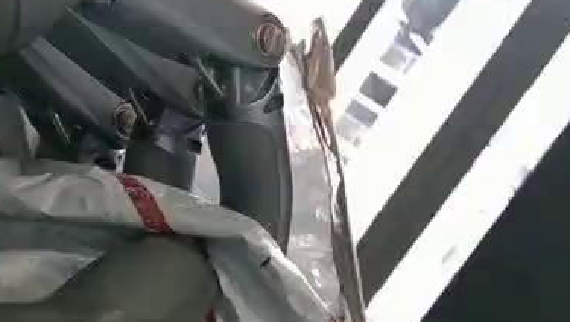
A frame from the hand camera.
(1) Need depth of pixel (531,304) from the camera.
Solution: 0.244 meters
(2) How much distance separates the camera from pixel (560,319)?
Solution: 0.240 meters
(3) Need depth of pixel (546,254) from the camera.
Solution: 0.245 meters
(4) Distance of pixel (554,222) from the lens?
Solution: 0.245 meters
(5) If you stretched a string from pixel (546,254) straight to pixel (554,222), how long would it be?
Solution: 0.012 meters
